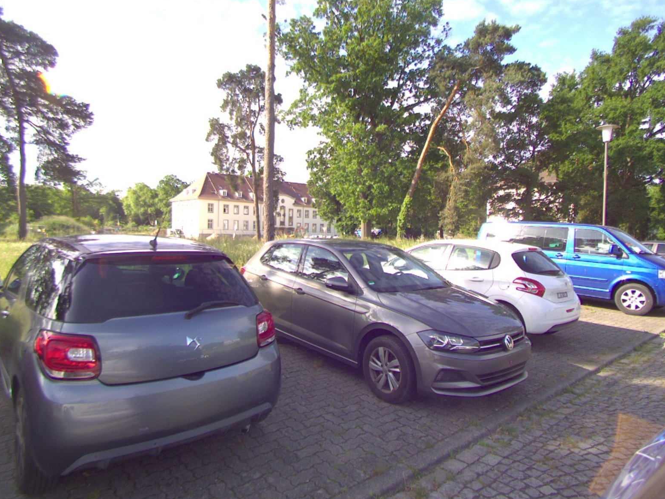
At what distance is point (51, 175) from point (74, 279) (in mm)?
43411

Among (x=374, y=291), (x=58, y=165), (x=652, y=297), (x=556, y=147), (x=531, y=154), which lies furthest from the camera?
(x=531, y=154)

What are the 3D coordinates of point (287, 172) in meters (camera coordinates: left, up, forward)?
(5.82, 9.35, 53.36)

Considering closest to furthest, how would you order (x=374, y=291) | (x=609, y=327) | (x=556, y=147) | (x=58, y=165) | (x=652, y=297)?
(x=374, y=291)
(x=609, y=327)
(x=652, y=297)
(x=58, y=165)
(x=556, y=147)

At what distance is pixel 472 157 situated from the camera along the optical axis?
126 feet

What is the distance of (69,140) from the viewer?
39990 millimetres

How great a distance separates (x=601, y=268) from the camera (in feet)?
33.0

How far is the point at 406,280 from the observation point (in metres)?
4.89

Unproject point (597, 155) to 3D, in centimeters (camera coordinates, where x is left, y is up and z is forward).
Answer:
(-3233, 1115, 5393)

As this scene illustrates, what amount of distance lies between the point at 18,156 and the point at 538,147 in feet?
174

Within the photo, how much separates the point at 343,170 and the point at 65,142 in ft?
90.5

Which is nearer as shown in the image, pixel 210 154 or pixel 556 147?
pixel 556 147

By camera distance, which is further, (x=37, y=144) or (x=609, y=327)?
(x=37, y=144)

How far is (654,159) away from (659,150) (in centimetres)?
100

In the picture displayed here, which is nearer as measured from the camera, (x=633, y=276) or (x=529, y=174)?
(x=633, y=276)

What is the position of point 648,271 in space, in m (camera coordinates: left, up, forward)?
(-6.69, -0.44, 9.46)

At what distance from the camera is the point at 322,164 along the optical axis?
234 ft

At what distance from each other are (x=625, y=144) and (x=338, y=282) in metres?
56.0

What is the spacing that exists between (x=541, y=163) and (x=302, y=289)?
5501 centimetres

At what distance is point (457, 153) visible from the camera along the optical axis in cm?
4080

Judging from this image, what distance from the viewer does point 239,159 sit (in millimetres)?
52991

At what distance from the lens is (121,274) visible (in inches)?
105

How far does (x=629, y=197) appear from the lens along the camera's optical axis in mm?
49746
